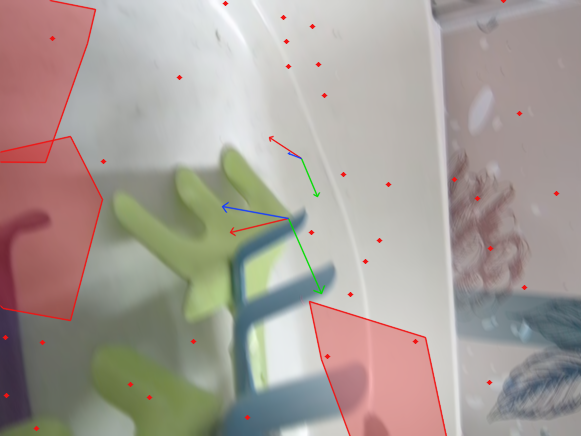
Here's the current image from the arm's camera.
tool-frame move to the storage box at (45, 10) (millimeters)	68 to the left; 83 up; 55 forward
